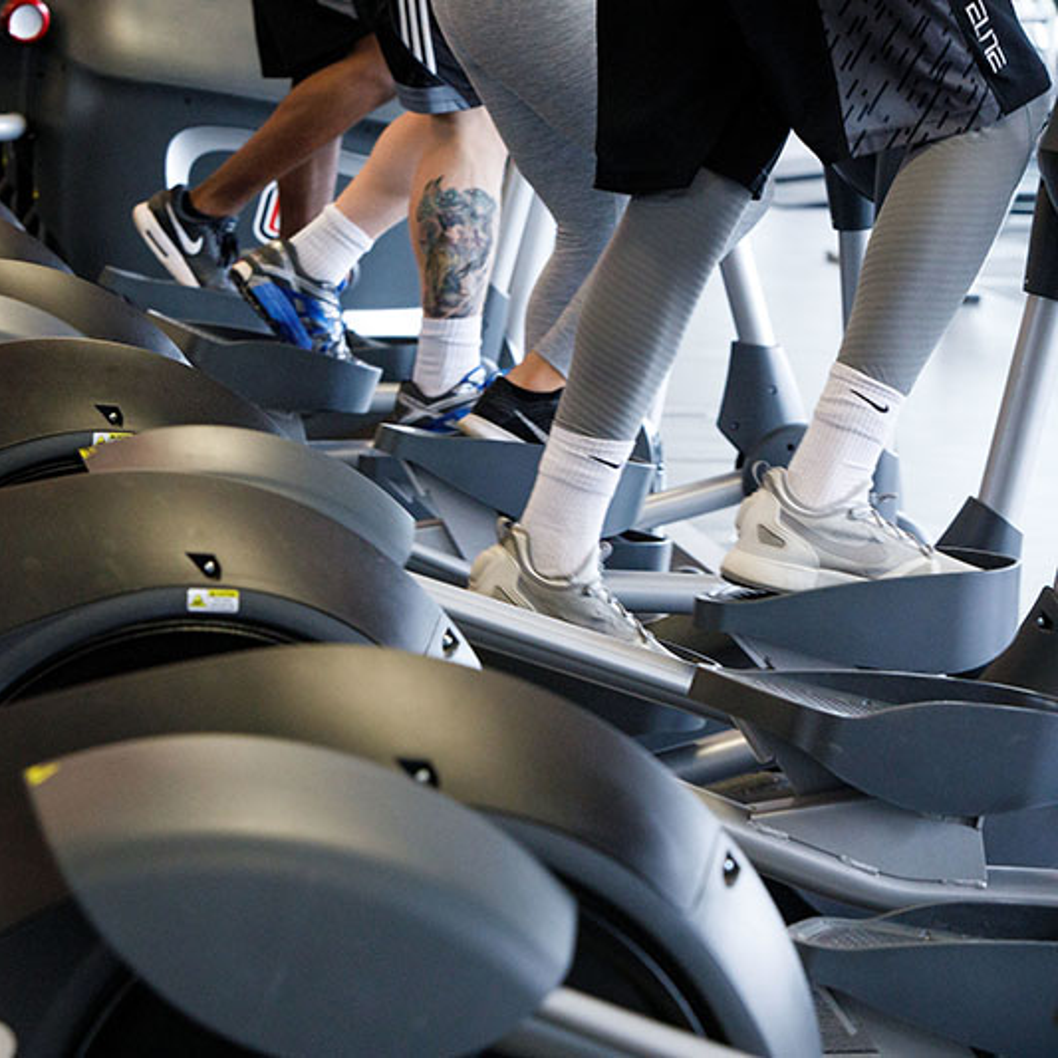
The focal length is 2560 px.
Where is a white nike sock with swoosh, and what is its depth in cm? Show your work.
Pixel: (572, 499)
Edge pixels: (544, 576), (592, 437)
Apparent size = √((592 - 544)² + (576 - 437)²) = 147 px
Actual size ≈ 17.2 cm
Distance from the camera = focal length · actual size / apparent size = 2560 · 17.2 / 147 = 299.5 cm
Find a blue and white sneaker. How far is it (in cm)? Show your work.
Pixel: (292, 300)
Edge pixels: (243, 255), (352, 356)
Apparent size = √((352 - 243)² + (356 - 255)²) = 149 px
Actual size ≈ 24.1 cm
Distance from the camera = focal length · actual size / apparent size = 2560 · 24.1 / 149 = 414.1 cm
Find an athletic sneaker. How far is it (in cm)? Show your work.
Pixel: (822, 542)
Edge pixels: (739, 534), (973, 566)
Apparent size = √((973 - 739)² + (566 - 534)²) = 236 px
Actual size ≈ 27.1 cm
Distance from the camera = focal length · actual size / apparent size = 2560 · 27.1 / 236 = 294.0 cm
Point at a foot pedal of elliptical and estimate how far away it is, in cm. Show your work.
Pixel: (882, 620)
Edge pixels: (699, 624), (1017, 612)
Apparent size = √((1017 - 699)² + (624 - 612)²) = 318 px
Actual size ≈ 36.2 cm
Distance from the camera = focal length · actual size / apparent size = 2560 · 36.2 / 318 = 291.4 cm
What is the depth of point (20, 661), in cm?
226.5
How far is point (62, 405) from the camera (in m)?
2.64
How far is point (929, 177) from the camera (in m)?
2.81
